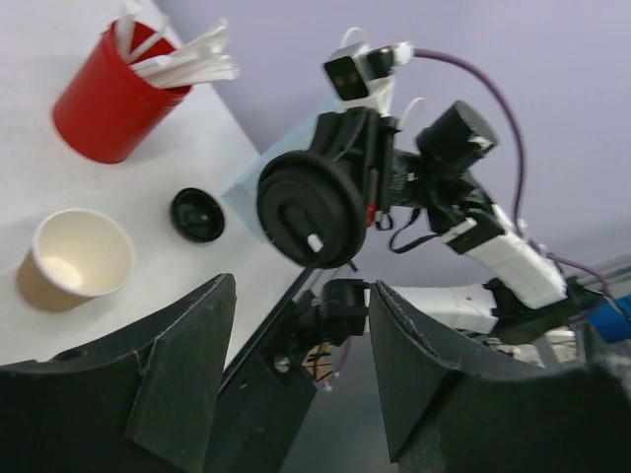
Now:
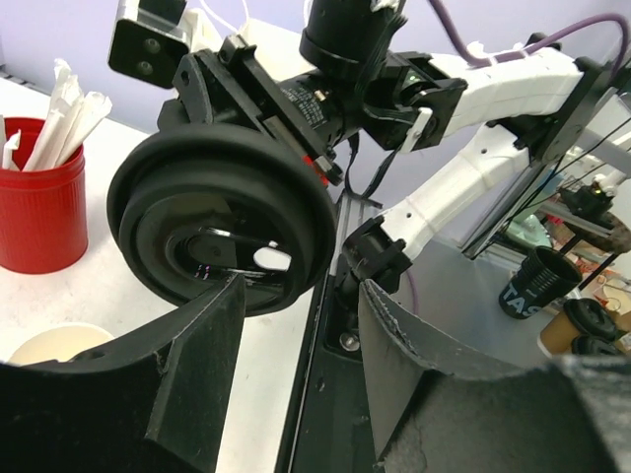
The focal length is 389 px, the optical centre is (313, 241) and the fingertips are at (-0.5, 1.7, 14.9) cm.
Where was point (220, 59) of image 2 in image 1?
[379, 121]
